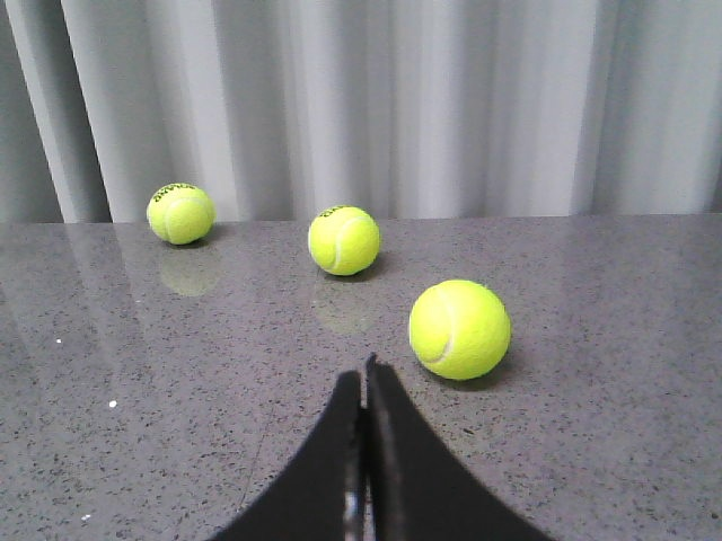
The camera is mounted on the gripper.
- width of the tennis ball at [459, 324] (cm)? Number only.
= 6.6
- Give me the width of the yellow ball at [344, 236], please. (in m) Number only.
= 0.067
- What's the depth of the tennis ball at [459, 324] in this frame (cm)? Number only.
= 35.1
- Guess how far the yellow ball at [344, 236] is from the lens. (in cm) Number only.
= 50.2
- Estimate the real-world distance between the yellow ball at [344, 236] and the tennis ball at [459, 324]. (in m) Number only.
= 0.180
